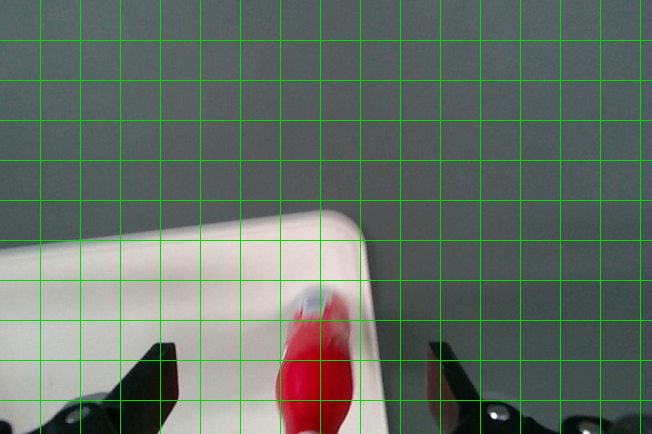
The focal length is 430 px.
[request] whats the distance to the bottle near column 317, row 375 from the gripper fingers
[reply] 11 cm.
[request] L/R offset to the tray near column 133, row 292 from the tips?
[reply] Left 16 cm.
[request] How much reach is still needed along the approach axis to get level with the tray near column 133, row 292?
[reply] 22 cm.
